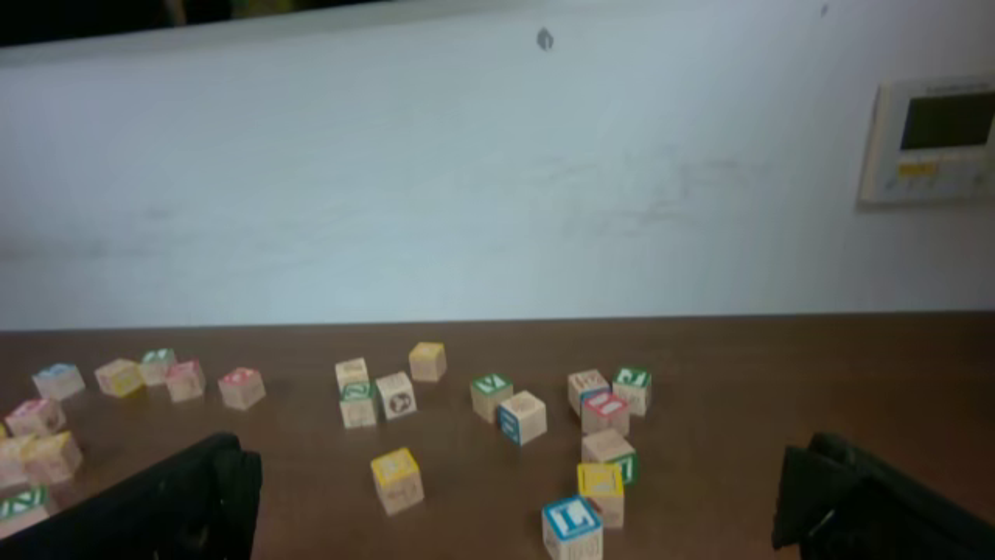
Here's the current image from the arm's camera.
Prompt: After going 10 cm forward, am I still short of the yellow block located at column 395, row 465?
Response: yes

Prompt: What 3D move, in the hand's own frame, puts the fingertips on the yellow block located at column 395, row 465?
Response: Measured from the fingertips in the gripper's frame, the yellow block located at column 395, row 465 lies 7.7 cm left, 22.1 cm down and 22.1 cm forward.

